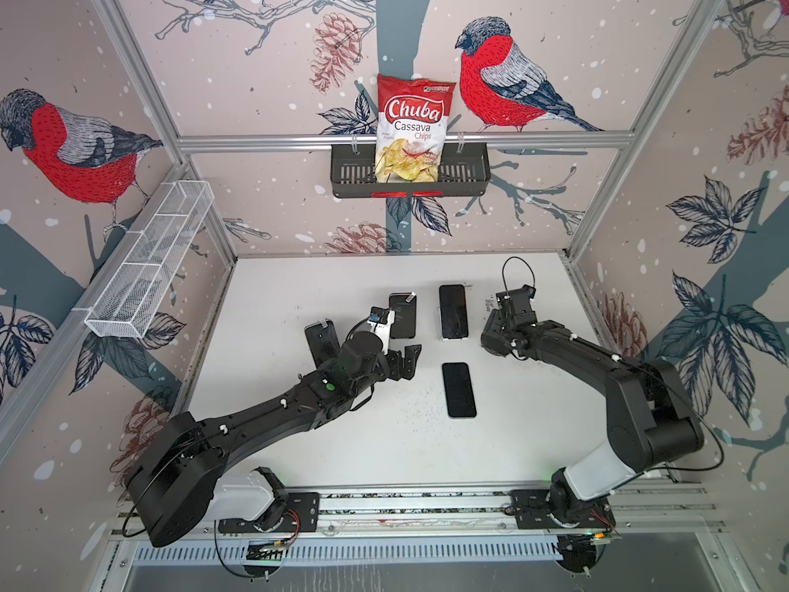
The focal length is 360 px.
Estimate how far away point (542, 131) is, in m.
0.96
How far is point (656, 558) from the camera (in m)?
0.70
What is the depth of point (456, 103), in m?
0.89
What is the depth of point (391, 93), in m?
0.84
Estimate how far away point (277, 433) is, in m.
0.52
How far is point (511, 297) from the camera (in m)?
0.75
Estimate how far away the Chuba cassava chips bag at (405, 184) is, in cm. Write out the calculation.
Opposite edges: (375, 183), (435, 184)
Real size: about 15.3 cm
Size in pixels = sqrt((435 - 375)^2 + (184 - 183)^2) = 60 px
Distance = focal length * real size / size in pixels = 360 * 15.3 / 60 = 91.8 cm
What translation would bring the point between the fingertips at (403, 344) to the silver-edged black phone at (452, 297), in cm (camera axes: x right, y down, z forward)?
14.4, -10.3, 15.8
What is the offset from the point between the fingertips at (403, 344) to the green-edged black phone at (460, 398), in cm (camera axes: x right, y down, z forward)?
15.1, 15.1, 9.0
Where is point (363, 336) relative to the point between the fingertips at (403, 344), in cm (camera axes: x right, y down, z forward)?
-8.1, -4.3, -17.6
